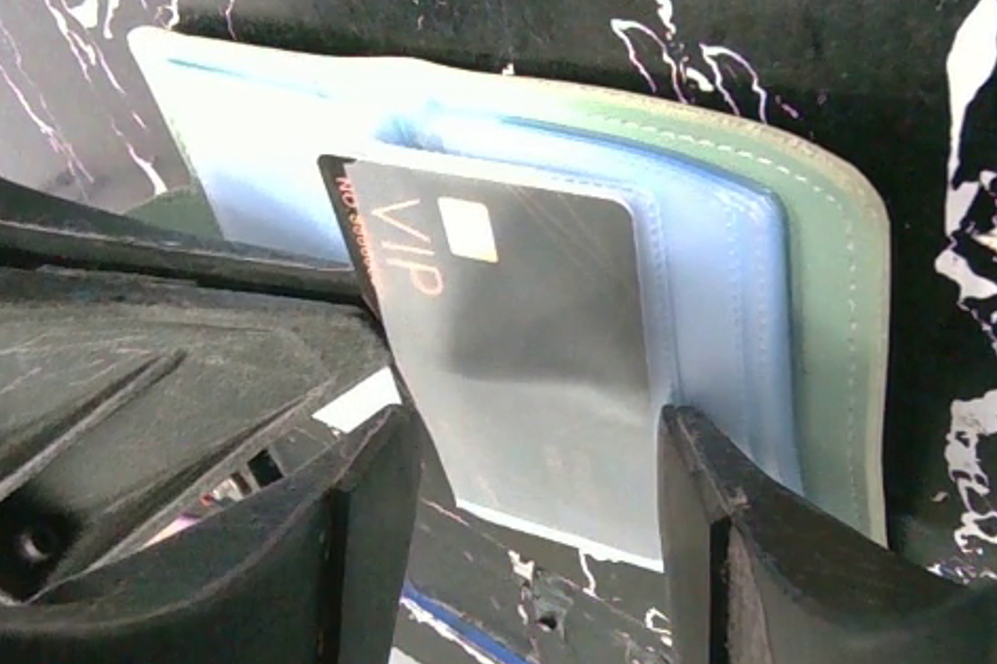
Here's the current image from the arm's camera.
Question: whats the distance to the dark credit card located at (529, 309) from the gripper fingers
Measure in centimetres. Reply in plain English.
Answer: The gap between the jaw tips and the dark credit card located at (529, 309) is about 1.9 centimetres.

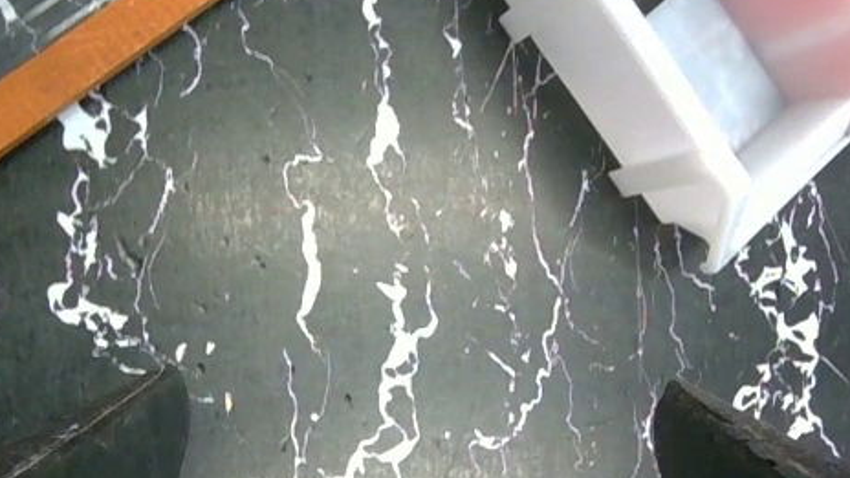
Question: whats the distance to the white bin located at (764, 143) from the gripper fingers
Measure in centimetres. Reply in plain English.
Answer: The gap between the jaw tips and the white bin located at (764, 143) is about 30.8 centimetres.

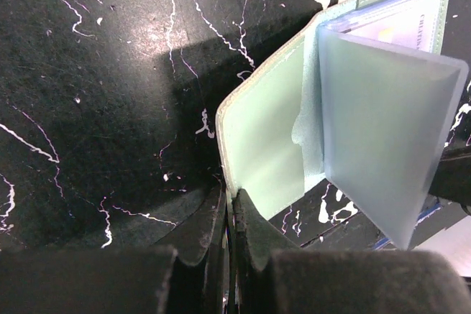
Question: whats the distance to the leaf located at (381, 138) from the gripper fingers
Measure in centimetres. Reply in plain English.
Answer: The gap between the jaw tips and the leaf located at (381, 138) is about 7.1 centimetres.

